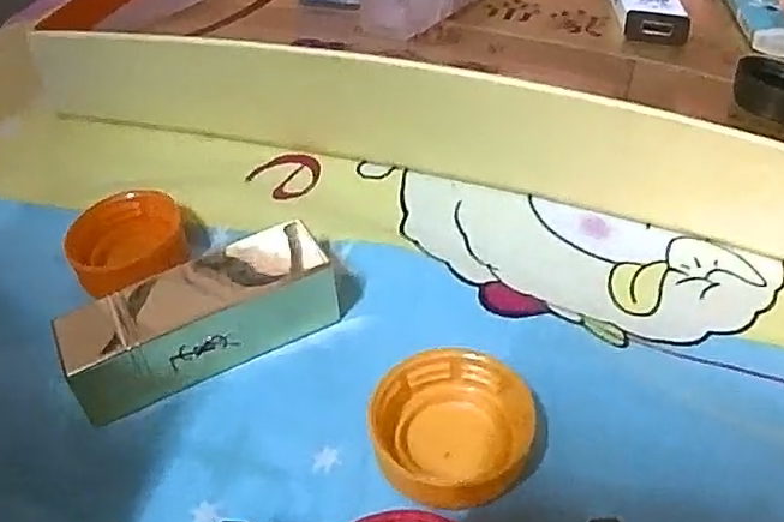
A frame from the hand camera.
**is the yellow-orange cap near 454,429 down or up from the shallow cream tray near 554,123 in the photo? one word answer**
down

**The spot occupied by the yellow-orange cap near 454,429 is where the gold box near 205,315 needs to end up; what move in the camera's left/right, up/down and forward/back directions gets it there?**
right 0.050 m, down 0.022 m and back 0.004 m

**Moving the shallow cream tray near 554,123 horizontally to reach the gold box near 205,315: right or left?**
left

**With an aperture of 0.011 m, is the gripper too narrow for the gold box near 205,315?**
yes

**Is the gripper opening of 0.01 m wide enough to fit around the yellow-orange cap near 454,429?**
no

